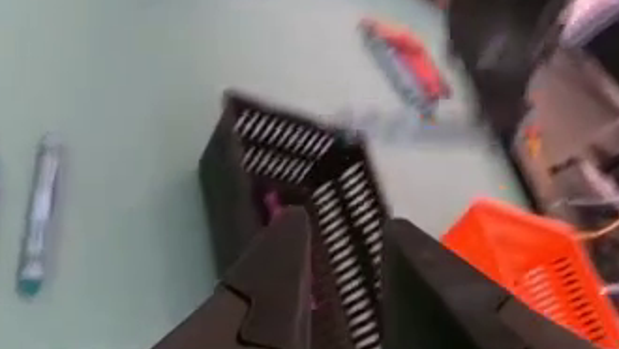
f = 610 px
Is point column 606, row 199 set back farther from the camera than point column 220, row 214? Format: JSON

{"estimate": true}

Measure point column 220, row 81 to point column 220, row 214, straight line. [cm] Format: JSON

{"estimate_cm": 13}

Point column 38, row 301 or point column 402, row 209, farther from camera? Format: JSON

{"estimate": "point column 402, row 209"}

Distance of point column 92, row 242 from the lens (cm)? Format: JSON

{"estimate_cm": 29}

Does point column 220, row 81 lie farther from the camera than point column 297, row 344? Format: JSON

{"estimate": true}

